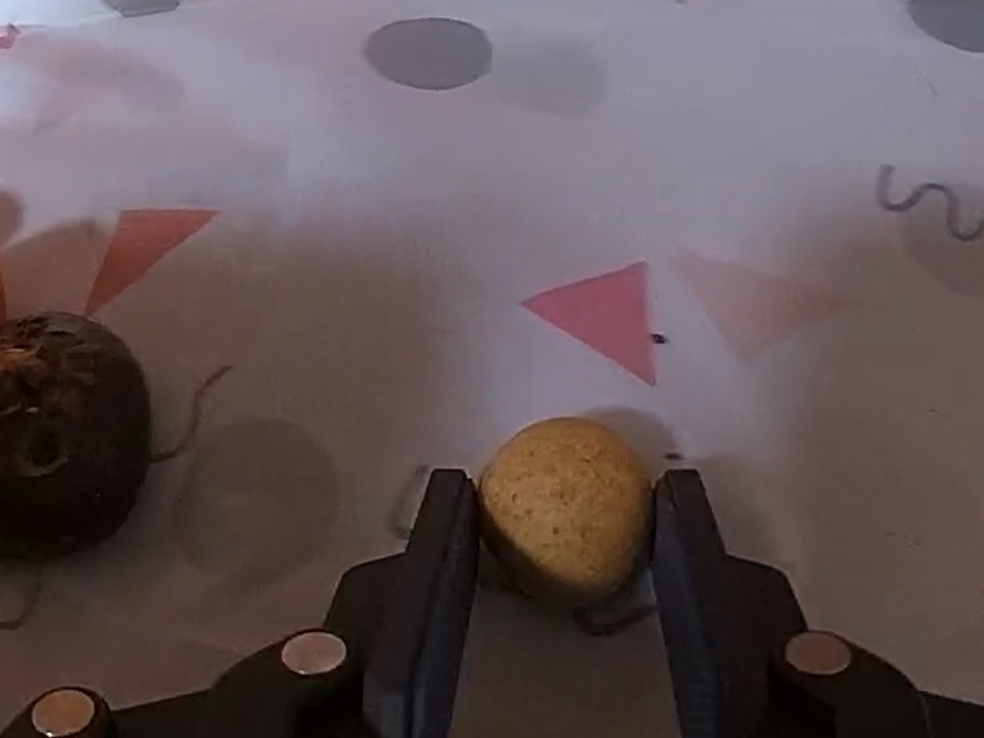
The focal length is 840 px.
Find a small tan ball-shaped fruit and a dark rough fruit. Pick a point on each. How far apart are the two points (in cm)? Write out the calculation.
Small tan ball-shaped fruit: pixel (561, 489), depth ≈ 11.1 cm
Dark rough fruit: pixel (40, 411), depth ≈ 11.7 cm
Gap across the image ≈ 8.6 cm
Depth gap = 11.7 - 11.1 = 0.6 cm
Total distance = √(gap across the image² + depth gap²) = √(8.6² + 0.6²) = 8.6 cm
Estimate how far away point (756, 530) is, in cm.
12.6
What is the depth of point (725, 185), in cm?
17.4
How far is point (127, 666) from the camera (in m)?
0.111
